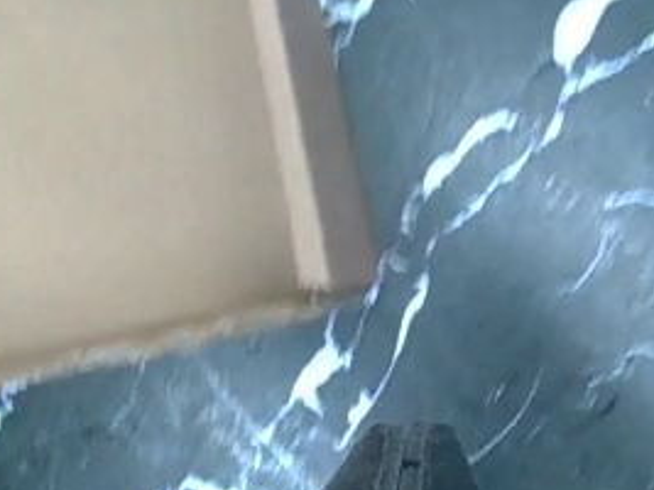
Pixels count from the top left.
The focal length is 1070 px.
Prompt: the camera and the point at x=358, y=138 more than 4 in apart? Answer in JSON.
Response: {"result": true}

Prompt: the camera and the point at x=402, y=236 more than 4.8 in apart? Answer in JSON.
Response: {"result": true}

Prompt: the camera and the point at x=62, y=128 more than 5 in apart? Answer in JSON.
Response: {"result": true}

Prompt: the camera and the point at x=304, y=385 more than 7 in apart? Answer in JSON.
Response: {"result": true}

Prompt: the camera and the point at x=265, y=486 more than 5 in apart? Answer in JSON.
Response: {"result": true}

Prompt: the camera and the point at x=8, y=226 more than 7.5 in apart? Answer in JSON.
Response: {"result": true}

